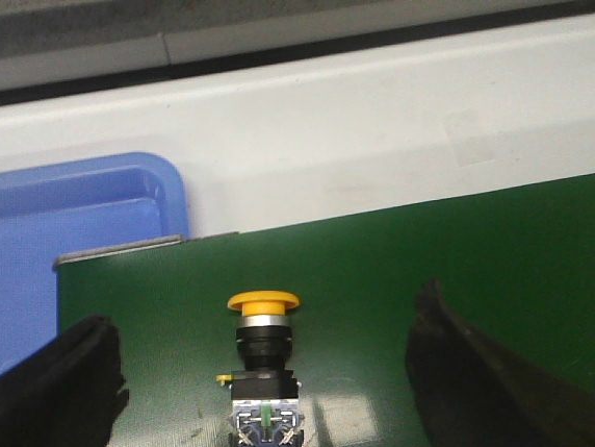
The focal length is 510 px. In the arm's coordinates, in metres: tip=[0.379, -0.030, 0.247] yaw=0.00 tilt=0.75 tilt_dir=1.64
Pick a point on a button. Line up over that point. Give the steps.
Button: pixel (262, 369)
Going straight down, the gripper lands at: (268, 412)
Error right in the picture ≈ -0.004 m
Error up in the picture ≈ 0.020 m
Picture right, in the arm's axes = (cos(yaw), sin(yaw)) = (cos(0.00), sin(0.00)) = (1.000, 0.000)
Picture up, in the arm's axes = (-sin(yaw), cos(yaw)) = (0.000, 1.000)
Move = error right × picture right + error up × picture up = -0.004 × (1.000, 0.000) + 0.020 × (0.000, 1.000) = (-0.004, 0.020) m
Goal = tip + move = (0.379, -0.030) + (-0.004, 0.020) = (0.375, -0.010) m
Distance to move = √((-0.004)² + 0.020²) = 0.02040 m
Lined up already (within 0.02 m)? 0.02040 ≥ 0.02, so no
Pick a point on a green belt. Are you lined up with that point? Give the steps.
Green belt: pixel (449, 271)
Going straight down, the gripper lands at: (268, 412)
Error right in the picture ≈ 0.099 m
Error up in the picture ≈ 0.077 m
Picture right, in the arm's axes = (cos(yaw), sin(yaw)) = (cos(0.00), sin(0.00)) = (1.000, 0.000)
Picture up, in the arm's axes = (-sin(yaw), cos(yaw)) = (0.000, 1.000)
Move = error right × picture right + error up × picture up = 0.099 × (1.000, 0.000) + 0.077 × (0.000, 1.000) = (0.099, 0.077) m
Goal = tip + move = (0.379, -0.030) + (0.099, 0.077) = (0.478, 0.047) m
Distance to move = √(0.099² + 0.077²) = 0.125 m
Lined up (within 0.02 m)? 0.125 ≥ 0.02, so no
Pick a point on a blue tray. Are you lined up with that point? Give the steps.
Blue tray: pixel (45, 282)
Going straight down, the gripper lands at: (268, 412)
Error right in the picture ≈ -0.158 m
Error up in the picture ≈ 0.087 m
Picture right, in the arm's axes = (cos(yaw), sin(yaw)) = (cos(0.00), sin(0.00)) = (1.000, 0.000)
Picture up, in the arm's axes = (-sin(yaw), cos(yaw)) = (0.000, 1.000)
Move = error right × picture right + error up × picture up = -0.158 × (1.000, 0.000) + 0.087 × (0.000, 1.000) = (-0.158, 0.087) m
Goal = tip + move = (0.379, -0.030) + (-0.158, 0.087) = (0.221, 0.057) m
Distance to move = √((-0.158)² + 0.087²) = 0.180 m
Lined up (within 0.02 m)? 0.180 ≥ 0.02, so no
